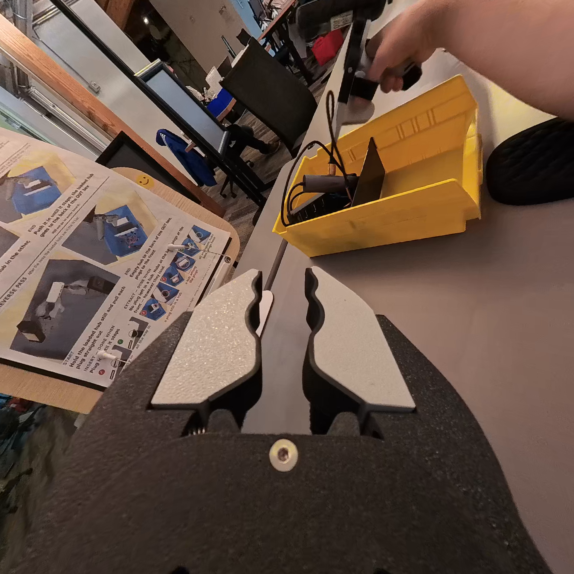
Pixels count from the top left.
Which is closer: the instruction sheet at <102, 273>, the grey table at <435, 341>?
The grey table.
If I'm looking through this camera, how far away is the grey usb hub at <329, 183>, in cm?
41.8 cm.
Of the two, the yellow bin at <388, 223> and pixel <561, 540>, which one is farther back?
The yellow bin at <388, 223>.
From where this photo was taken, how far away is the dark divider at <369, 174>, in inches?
16.5 in.
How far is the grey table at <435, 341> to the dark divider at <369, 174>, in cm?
29.7 cm.
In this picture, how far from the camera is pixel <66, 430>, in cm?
298.5 cm.
